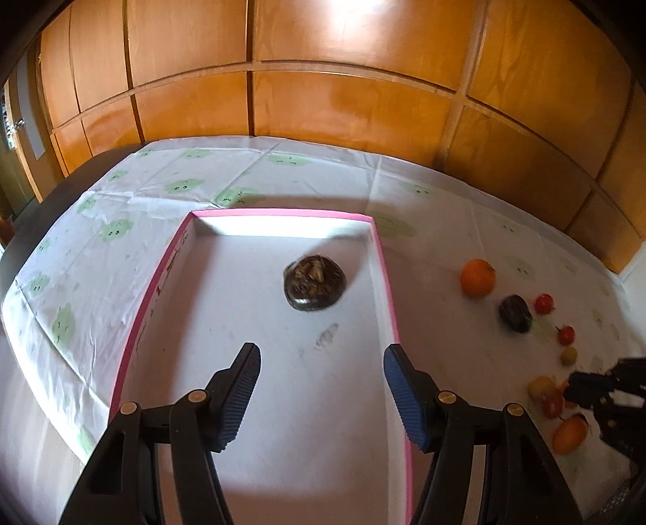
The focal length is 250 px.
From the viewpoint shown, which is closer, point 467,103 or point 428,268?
point 428,268

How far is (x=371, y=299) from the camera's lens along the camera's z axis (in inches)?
8.09

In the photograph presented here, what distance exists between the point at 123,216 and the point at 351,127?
0.41 m

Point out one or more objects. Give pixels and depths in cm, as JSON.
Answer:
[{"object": "wooden panelled wall", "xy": [347, 108], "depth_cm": 36.3}, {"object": "dark brown hairy fruit", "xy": [315, 282], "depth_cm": 18.1}]

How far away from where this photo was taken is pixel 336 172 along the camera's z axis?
337mm

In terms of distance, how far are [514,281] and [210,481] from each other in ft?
1.14

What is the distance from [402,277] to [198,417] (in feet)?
0.68

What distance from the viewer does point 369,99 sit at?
0.34 m

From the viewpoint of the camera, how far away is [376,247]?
20.5 centimetres

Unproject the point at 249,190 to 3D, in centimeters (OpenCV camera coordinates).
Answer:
(-9.1, -11.6, 29.2)

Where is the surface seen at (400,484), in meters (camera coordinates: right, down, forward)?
(0.048, 0.121, 0.106)

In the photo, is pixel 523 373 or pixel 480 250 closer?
pixel 523 373

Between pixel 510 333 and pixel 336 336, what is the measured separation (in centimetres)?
18.8

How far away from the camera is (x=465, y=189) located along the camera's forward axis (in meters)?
0.37

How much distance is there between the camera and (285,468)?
0.12 m

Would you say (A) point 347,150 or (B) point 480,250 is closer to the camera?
(B) point 480,250

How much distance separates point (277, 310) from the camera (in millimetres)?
193

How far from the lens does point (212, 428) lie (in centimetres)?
6.2
